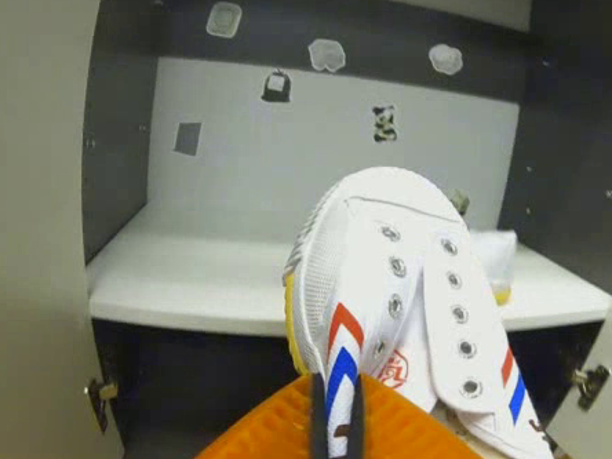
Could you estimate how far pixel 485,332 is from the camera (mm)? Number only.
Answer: 160
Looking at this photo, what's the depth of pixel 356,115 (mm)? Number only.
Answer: 500
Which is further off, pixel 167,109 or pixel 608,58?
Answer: pixel 167,109
